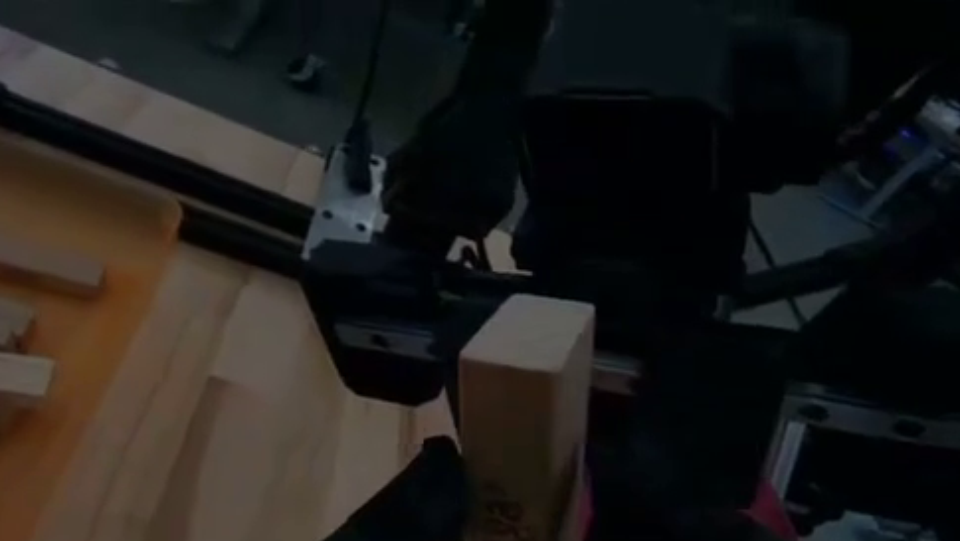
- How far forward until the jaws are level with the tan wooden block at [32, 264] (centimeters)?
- 28.9 centimeters
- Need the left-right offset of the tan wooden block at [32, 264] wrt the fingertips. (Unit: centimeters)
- left: 28.3 centimeters
